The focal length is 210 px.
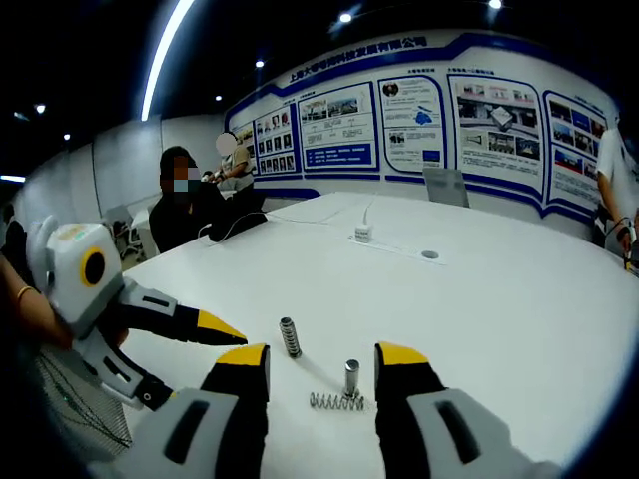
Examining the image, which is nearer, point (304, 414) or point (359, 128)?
point (304, 414)

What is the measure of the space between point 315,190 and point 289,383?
115.73 inches

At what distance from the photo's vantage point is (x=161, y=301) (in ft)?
0.45

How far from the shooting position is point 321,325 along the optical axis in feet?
0.89

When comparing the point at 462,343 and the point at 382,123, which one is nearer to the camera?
the point at 462,343

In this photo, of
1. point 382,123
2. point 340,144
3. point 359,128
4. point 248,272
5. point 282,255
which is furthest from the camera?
point 340,144

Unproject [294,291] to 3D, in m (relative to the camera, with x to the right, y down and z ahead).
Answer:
(-0.050, 0.077, 0.350)

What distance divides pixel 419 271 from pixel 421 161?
6.274 ft

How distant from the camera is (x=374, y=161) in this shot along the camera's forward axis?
7.180ft

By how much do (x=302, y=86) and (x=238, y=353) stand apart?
3.22 meters

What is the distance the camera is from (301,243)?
539 millimetres

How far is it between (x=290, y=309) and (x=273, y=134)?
3445 millimetres

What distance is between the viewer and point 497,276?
12.16 inches

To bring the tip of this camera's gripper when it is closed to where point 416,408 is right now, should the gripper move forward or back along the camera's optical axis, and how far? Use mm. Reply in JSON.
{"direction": "back", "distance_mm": 81}

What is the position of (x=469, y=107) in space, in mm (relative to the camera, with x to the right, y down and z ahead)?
(1348, -1285, 1249)

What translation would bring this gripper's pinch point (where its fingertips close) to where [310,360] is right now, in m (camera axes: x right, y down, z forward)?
(-0.019, 0.070, 0.092)

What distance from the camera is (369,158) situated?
7.250 ft

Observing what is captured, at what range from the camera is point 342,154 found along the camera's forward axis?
7.921 ft

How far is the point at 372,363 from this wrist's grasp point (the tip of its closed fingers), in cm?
11.8

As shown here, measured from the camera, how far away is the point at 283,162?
3149mm

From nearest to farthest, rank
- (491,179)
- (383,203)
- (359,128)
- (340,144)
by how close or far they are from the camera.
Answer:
(383,203)
(491,179)
(359,128)
(340,144)

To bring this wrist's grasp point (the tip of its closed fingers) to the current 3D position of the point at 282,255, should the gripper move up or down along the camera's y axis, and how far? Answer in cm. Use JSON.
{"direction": "up", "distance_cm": 4.0}

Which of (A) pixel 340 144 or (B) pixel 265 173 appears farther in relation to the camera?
(B) pixel 265 173

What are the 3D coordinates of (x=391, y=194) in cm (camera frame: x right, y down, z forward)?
(77.2, -59.3, 223.0)

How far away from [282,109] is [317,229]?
9.808 feet

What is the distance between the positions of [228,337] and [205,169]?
15.951 feet

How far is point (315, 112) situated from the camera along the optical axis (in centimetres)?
238.8
